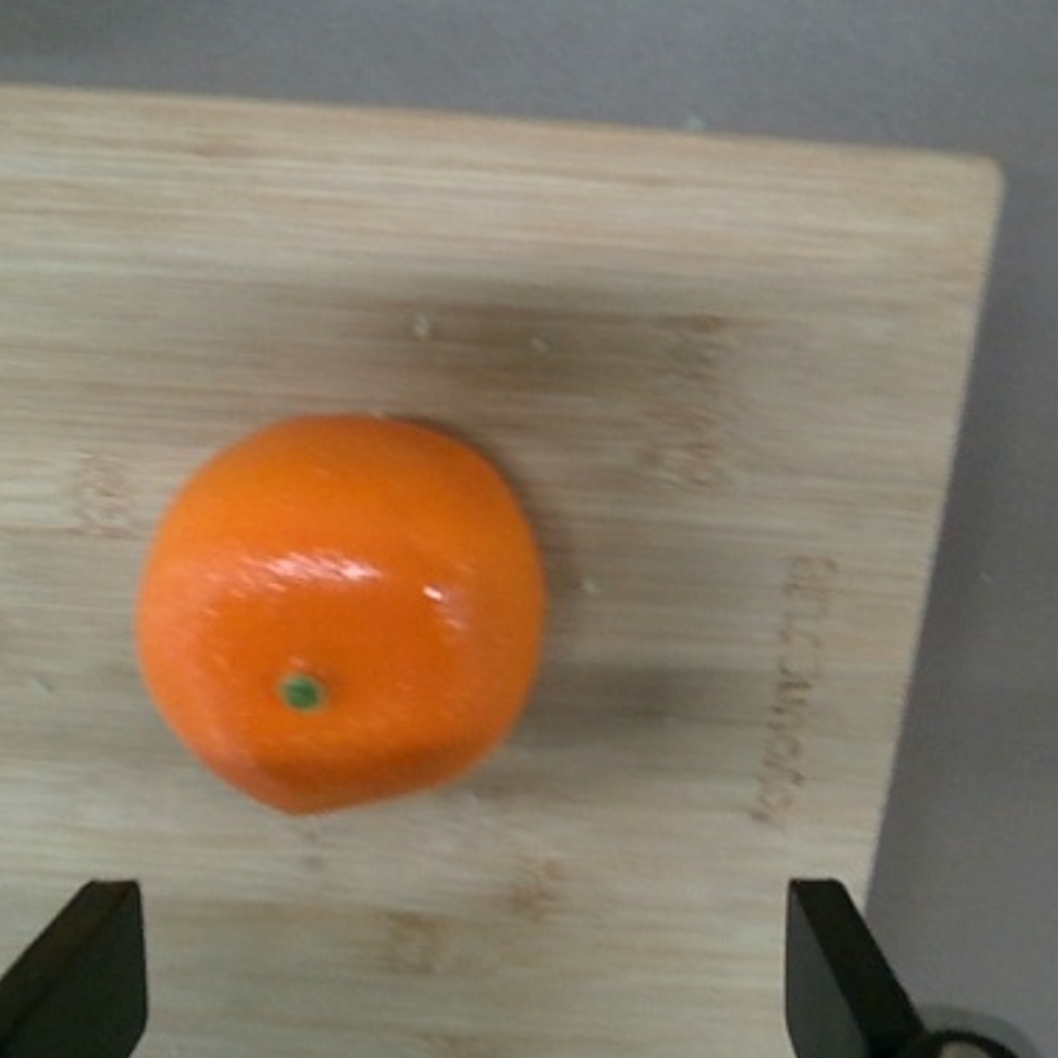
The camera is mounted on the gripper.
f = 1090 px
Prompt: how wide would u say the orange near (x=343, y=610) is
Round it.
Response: 7 centimetres

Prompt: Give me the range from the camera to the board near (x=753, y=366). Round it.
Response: 22 centimetres

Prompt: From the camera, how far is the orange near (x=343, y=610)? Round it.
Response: 18 centimetres

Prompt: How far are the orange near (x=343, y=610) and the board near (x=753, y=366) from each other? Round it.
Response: 10 centimetres

